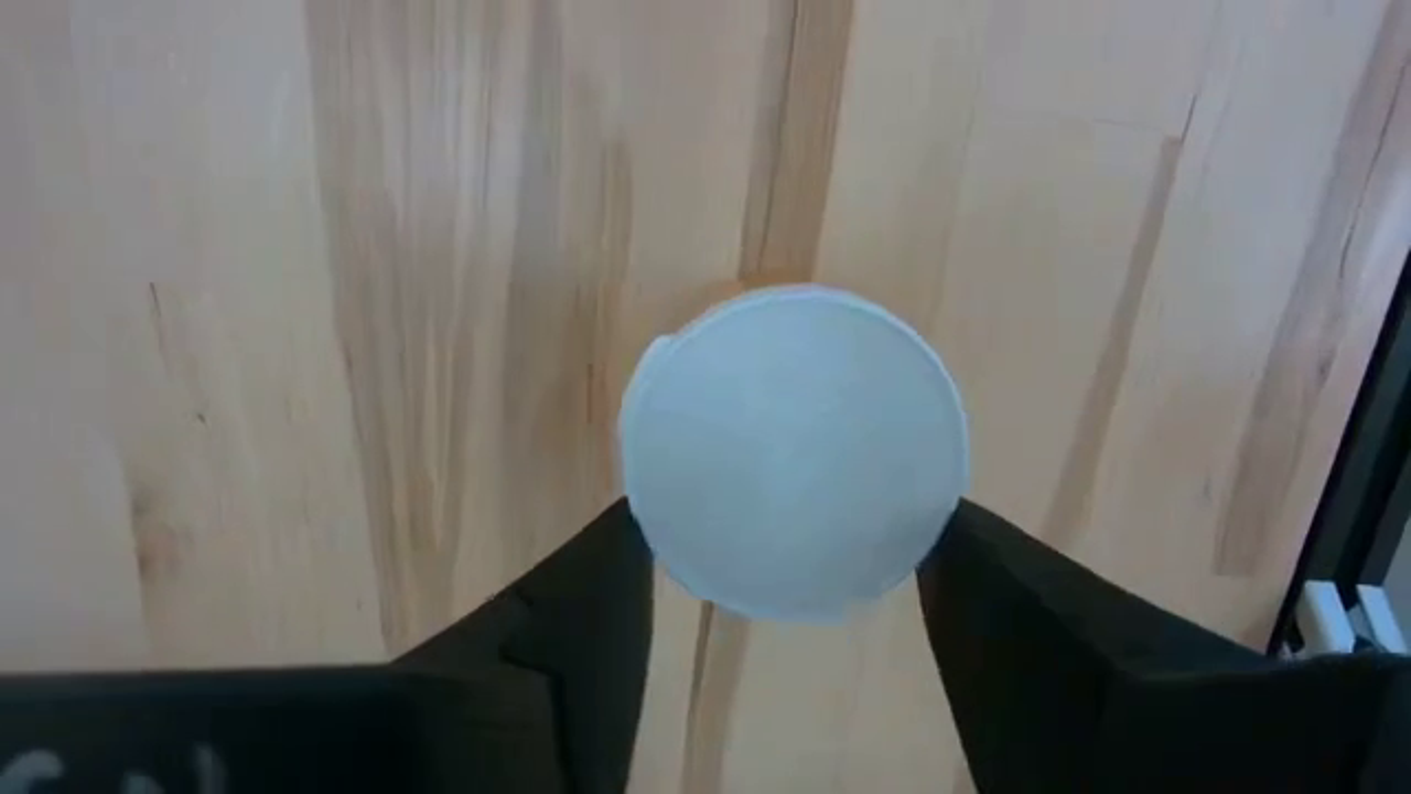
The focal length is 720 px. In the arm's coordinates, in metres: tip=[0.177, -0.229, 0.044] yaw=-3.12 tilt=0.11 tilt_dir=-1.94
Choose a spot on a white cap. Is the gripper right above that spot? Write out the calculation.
White cap: at (790, 422)
Spot straight below the gripper: (778, 528)
Gap right in the image ≈ -0.001 m
Gap up in the image ≈ 0.020 m
Image right, in the arm's axes = (cos(yaw), sin(yaw)) = (cos(-3.12), sin(-3.12)) = (-1.000, -0.022)
Image up, in the arm's axes = (-sin(yaw), cos(yaw)) = (0.022, -1.000)
Move = gap right × image right + gap up × image up = -0.001 × (-1.000, -0.022) + 0.020 × (0.022, -1.000) = (0.001, -0.020) m
Target = tip + move = (0.177, -0.229) + (0.001, -0.020) = (0.178, -0.249) m
Length of the move = √(0.001² + (-0.020)²) = 0.02002 m
Lined up (within 0.02 m)? 0.02002 ≥ 0.02, so no
